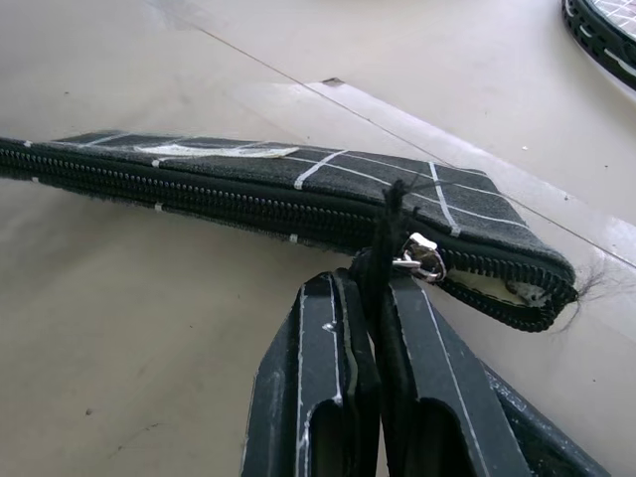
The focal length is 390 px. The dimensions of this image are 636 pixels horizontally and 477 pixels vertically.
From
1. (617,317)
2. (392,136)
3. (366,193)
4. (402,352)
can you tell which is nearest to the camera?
(402,352)

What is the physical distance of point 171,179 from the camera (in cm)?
11.9

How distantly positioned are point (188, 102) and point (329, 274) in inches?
7.91

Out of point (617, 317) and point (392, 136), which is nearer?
point (617, 317)

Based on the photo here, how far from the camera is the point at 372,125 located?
220 millimetres

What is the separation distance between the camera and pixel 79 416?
0.14 metres

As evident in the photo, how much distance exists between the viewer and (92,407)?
138 mm

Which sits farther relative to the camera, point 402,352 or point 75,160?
point 75,160

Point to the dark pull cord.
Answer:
(390, 225)

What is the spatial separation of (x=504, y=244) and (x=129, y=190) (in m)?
0.11

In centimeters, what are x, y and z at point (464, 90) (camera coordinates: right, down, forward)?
(9.0, -8.8, 23.3)

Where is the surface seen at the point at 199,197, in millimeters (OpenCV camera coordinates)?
(-34, -12, 117)

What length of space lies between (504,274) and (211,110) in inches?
7.81

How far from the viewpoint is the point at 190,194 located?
0.387 feet

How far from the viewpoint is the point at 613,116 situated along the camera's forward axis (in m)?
0.21

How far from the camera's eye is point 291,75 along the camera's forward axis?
25.2 cm

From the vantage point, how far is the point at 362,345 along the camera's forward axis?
0.07 meters

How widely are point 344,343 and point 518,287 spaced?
0.185 feet

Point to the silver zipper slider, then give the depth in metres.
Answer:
(425, 255), 0.091 metres
